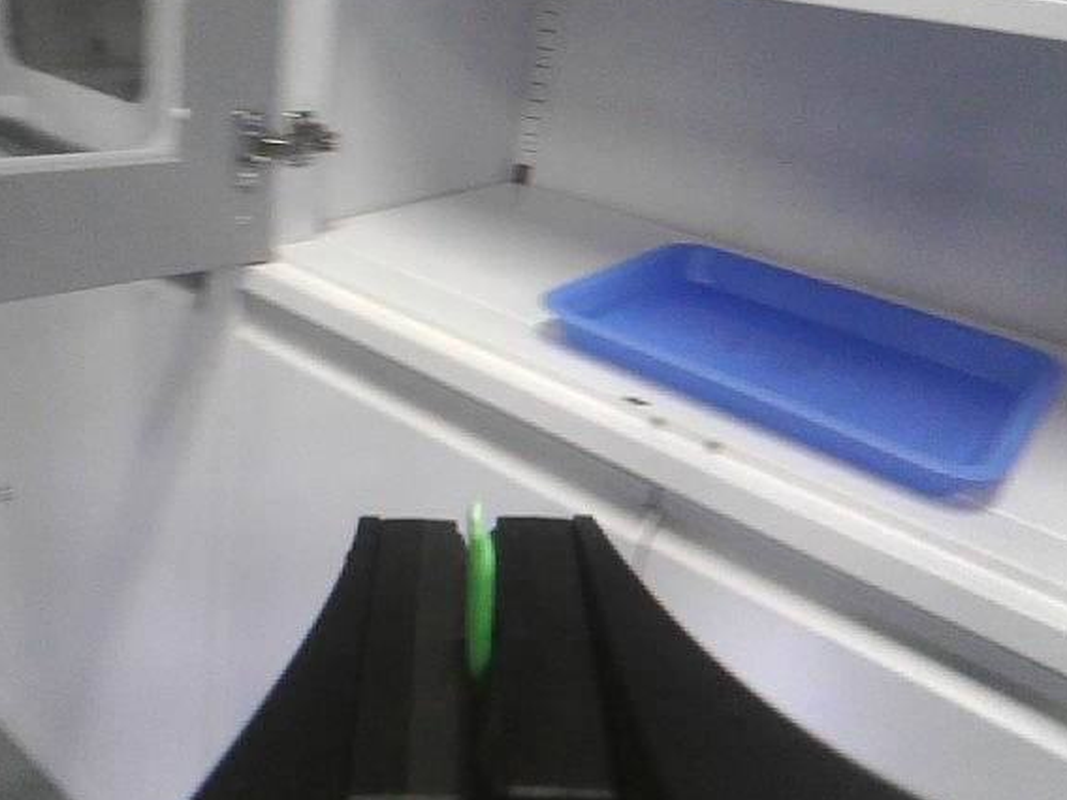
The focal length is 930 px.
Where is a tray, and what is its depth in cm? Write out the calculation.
Pixel: (921, 398)
Edge pixels: (568, 283), (1028, 436)
Span in the image = √((1028 − 568)² + (436 − 283)²) = 485 px
Physical span ≈ 33.0 cm
Distance from the camera = focal length × physical span / span in the image = 930 × 33.0 / 485 = 63.3 cm
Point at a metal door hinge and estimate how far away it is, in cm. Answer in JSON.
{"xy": [302, 138], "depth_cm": 78.8}
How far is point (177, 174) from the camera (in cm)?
72.7
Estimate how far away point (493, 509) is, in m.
0.682
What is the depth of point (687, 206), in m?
1.024
